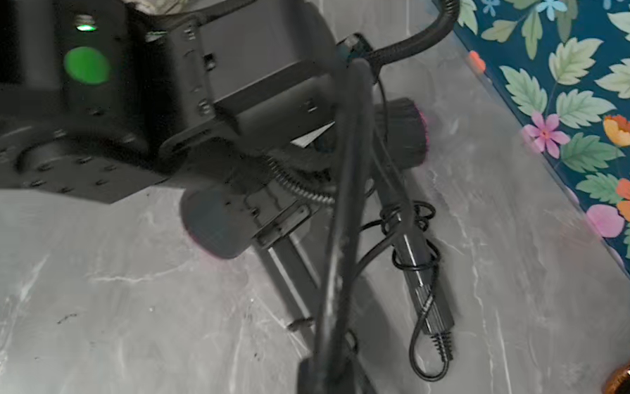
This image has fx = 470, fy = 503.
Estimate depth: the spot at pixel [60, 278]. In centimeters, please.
45.6 cm
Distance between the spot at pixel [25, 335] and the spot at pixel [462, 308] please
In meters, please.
0.433 m
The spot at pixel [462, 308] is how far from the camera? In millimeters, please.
527 mm
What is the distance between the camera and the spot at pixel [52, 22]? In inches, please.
6.8 in
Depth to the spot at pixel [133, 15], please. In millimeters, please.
210 mm
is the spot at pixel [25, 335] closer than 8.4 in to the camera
no
